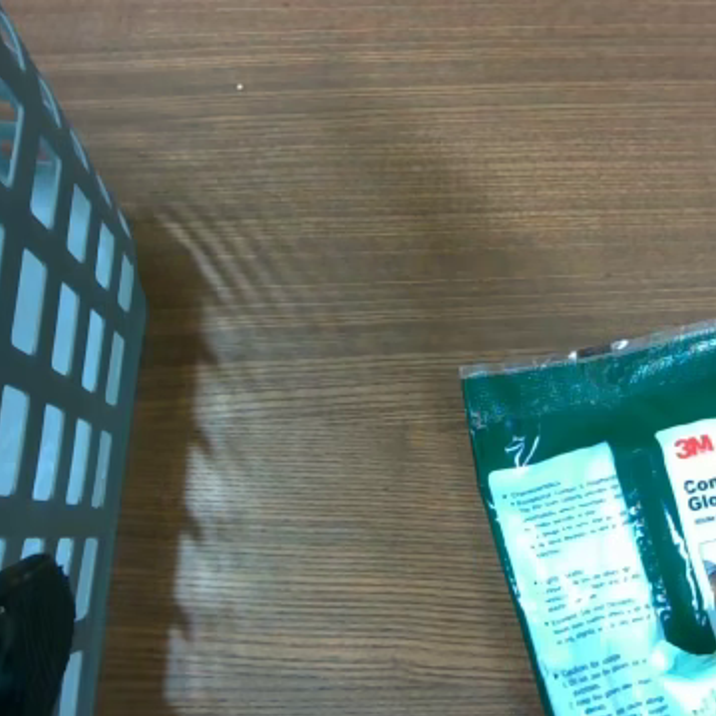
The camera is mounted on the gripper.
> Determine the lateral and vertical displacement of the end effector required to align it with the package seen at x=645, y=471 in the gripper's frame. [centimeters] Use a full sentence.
In the tool frame, pointing the fingers straight at the package seen at x=645, y=471 calls for a shift of 9.4 centimeters to the right and 8.2 centimeters down.
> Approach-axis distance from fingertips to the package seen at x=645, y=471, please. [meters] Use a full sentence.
Ignoring sideways offset, the package seen at x=645, y=471 is ahead of the fingertips along the approach axis by 0.143 meters.
